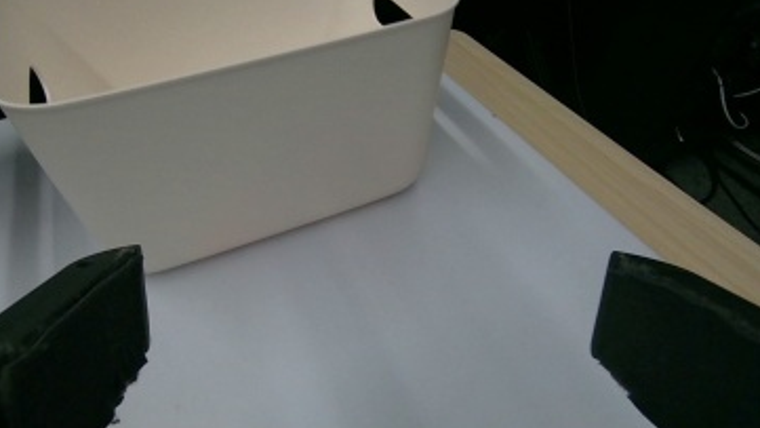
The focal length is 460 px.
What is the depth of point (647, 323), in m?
0.08
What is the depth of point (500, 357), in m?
0.28
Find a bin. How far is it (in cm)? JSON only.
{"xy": [236, 176], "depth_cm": 27.5}
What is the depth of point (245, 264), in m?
0.33
